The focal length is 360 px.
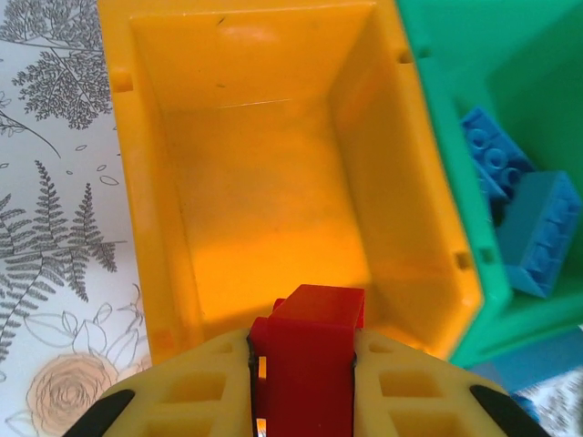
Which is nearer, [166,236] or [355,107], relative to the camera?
[166,236]

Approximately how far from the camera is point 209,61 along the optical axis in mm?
161

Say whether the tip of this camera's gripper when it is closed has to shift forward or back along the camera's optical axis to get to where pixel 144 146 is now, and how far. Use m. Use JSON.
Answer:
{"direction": "forward", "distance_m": 0.028}

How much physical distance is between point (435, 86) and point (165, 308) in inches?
5.35

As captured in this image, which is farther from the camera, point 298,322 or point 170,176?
point 170,176

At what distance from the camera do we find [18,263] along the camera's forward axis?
0.177 meters

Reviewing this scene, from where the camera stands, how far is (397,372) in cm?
6.9

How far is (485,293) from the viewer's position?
0.137 meters

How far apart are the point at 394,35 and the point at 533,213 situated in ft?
0.393

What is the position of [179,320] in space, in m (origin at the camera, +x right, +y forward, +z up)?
(-0.038, 0.118, -0.034)

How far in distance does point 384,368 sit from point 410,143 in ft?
0.335

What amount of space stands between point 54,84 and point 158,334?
0.542ft

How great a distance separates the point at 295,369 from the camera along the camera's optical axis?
0.260ft

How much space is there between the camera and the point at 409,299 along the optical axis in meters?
0.170

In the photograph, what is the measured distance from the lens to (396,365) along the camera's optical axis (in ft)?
0.232

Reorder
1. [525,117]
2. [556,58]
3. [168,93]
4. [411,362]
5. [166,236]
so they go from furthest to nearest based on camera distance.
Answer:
[525,117] > [556,58] > [168,93] > [166,236] > [411,362]

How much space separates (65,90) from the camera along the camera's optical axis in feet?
0.640

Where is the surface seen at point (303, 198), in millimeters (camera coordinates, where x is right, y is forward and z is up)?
(5, 209, 12)

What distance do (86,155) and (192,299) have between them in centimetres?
10.1

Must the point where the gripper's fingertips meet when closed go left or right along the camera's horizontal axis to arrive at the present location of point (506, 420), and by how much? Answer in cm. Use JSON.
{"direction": "right", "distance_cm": 3.0}

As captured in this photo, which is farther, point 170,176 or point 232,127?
point 232,127

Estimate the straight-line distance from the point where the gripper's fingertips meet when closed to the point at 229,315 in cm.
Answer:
10.4

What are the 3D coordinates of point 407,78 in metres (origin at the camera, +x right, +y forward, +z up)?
(0.047, 0.148, 0.059)

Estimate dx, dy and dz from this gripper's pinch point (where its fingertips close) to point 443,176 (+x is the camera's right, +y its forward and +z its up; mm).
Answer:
(59, 50, 52)

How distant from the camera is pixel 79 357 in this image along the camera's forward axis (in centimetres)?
17.5

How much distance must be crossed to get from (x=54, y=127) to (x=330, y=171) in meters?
0.155

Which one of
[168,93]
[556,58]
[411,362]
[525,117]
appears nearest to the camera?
[411,362]
